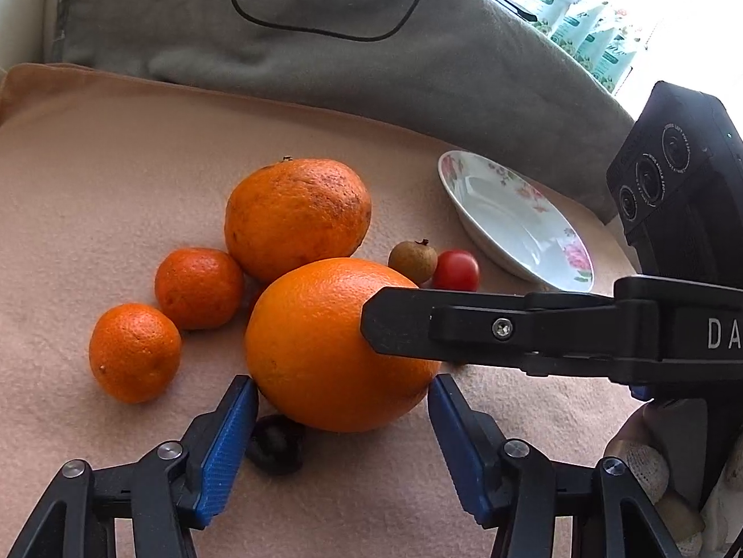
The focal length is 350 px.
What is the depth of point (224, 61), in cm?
25.4
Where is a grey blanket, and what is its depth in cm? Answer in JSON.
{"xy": [293, 13], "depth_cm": 22.6}
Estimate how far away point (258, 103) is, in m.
0.28
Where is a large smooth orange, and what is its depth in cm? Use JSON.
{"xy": [317, 345], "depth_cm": 10.2}
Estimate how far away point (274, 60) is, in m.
0.26
